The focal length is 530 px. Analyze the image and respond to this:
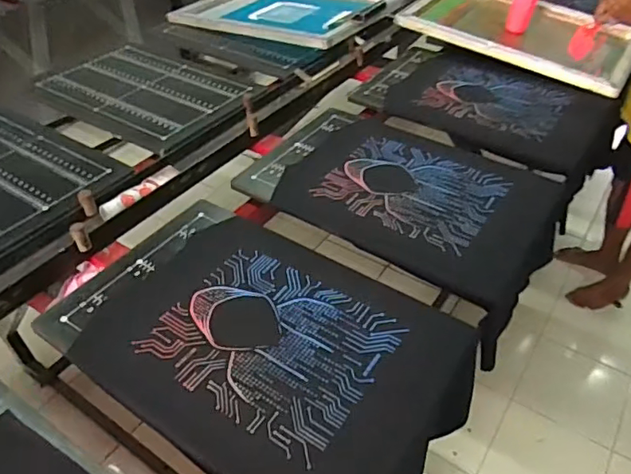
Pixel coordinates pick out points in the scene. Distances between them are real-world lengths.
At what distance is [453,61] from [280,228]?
38.10 inches

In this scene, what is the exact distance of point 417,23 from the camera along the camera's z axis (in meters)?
1.731

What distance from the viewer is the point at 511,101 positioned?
1.503 m

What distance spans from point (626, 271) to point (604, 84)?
848 millimetres

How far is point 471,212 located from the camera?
1.103m

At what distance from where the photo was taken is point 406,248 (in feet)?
3.391

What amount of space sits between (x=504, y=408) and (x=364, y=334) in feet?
3.667

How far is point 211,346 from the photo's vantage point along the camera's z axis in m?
0.836

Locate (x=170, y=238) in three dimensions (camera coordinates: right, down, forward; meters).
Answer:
(-0.280, 0.002, 1.035)

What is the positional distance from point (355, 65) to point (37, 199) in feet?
3.207

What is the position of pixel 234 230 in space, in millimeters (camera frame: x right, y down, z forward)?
(-163, -14, 1073)

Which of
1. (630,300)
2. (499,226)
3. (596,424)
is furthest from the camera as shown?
(630,300)

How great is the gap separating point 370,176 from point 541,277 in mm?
1373

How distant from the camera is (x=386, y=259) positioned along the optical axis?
3.405 feet

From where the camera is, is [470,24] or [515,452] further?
[470,24]

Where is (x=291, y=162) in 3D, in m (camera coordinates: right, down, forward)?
(-0.056, -0.172, 1.234)

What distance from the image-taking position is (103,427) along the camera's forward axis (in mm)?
1689

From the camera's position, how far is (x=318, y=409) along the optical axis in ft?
2.464

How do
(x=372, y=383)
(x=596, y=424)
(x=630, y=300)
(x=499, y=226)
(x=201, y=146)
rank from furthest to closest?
(x=630, y=300) > (x=596, y=424) > (x=201, y=146) > (x=499, y=226) > (x=372, y=383)

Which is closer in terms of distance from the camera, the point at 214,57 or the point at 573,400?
the point at 214,57

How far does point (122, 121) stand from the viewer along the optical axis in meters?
1.386

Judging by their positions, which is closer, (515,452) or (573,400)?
(515,452)

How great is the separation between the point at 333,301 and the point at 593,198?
219.5 centimetres
